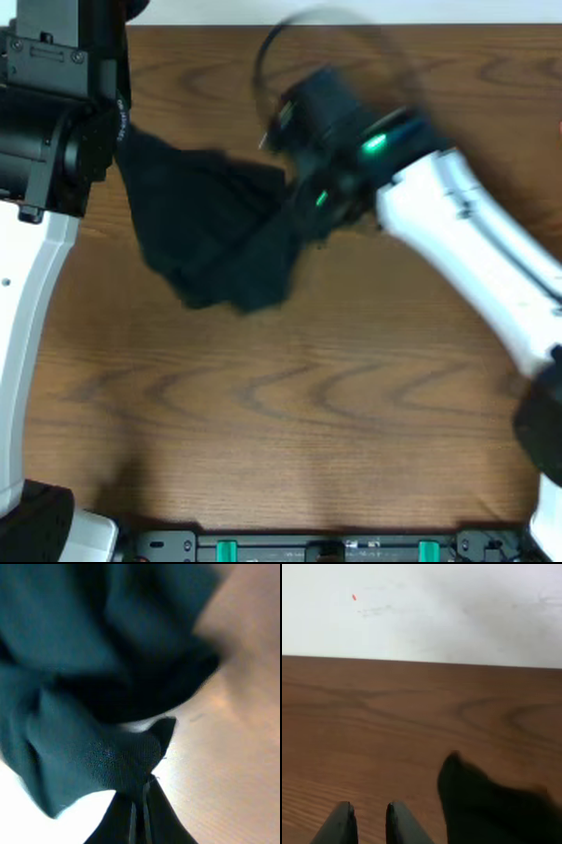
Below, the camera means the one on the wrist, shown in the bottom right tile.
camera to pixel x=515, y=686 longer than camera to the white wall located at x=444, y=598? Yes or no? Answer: yes
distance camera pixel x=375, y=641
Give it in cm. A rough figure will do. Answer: I'd estimate 58 centimeters.
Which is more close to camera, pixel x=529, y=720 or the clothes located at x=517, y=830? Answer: That's the clothes located at x=517, y=830.
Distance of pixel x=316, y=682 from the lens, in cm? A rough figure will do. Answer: Roughly 63 centimeters.
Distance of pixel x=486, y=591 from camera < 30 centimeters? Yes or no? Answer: no
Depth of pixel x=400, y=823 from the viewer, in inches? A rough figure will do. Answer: Looks like 3 inches.
